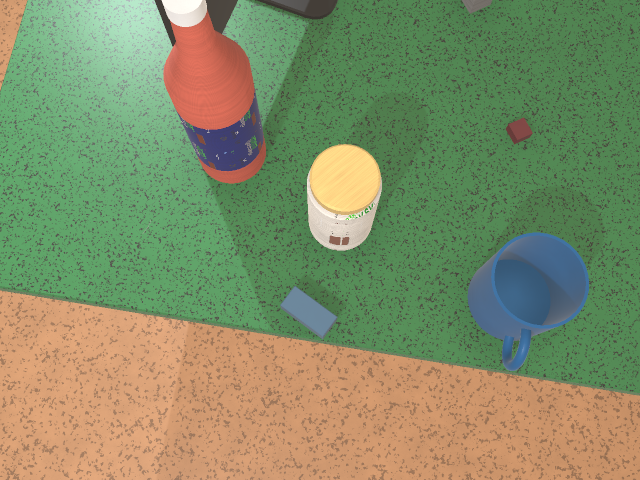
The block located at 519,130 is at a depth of 78.2cm.
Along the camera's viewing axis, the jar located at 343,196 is 62.4cm out.
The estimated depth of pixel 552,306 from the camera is 73.5cm.
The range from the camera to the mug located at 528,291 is 74.7cm.
